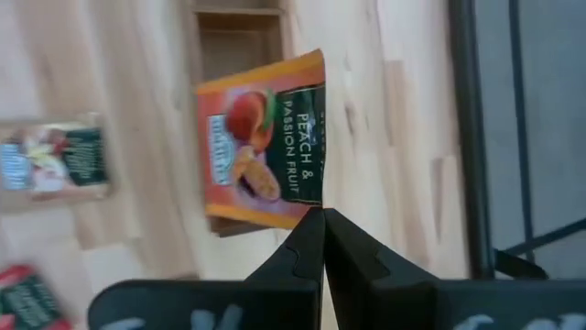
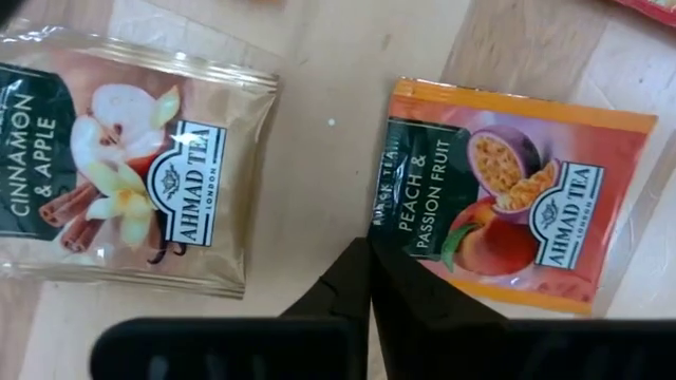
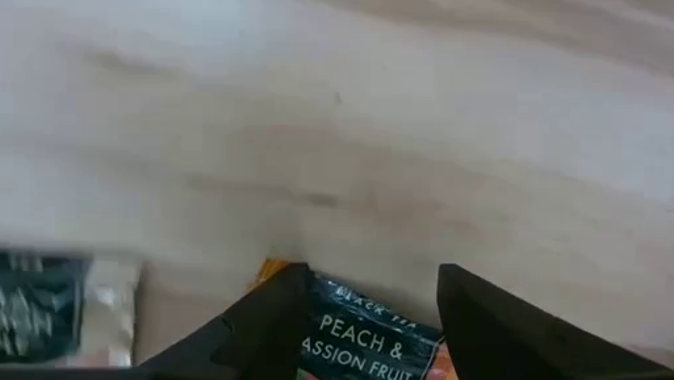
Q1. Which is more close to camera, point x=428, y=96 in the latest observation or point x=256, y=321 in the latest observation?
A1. Point x=256, y=321 in the latest observation.

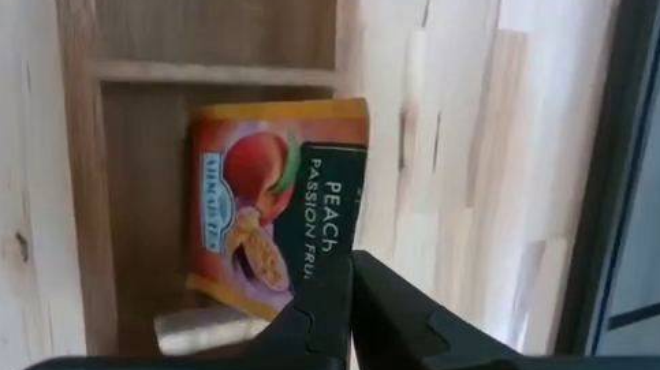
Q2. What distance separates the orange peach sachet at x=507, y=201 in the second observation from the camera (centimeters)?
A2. 10.4cm.

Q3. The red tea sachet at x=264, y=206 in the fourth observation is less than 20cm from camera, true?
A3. Yes.

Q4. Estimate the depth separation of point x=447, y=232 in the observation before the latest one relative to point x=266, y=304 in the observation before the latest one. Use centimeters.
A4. 2.7cm.

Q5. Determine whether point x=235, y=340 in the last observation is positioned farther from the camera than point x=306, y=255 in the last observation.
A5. Yes.

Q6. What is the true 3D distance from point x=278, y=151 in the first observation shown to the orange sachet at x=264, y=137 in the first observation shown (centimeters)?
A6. 1.1cm.

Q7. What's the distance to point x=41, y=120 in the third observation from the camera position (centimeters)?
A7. 8.7cm.

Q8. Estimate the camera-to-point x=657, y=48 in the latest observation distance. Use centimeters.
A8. 26.1cm.

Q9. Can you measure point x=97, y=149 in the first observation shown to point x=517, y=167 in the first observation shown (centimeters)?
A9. 194.6cm.

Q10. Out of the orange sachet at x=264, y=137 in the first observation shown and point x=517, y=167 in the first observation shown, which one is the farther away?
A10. Point x=517, y=167 in the first observation shown.

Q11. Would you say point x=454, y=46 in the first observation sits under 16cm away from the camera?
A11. No.

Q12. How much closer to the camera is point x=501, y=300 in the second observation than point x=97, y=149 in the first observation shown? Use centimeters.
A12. 11.8cm.

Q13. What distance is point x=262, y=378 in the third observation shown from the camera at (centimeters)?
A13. 6.7cm.

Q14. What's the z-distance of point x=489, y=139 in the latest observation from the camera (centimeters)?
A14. 23.7cm.

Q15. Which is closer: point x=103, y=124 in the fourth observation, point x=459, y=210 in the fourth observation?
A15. Point x=103, y=124 in the fourth observation.

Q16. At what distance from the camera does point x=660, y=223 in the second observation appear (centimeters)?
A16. 12.9cm.

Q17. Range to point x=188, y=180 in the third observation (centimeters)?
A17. 9.5cm.

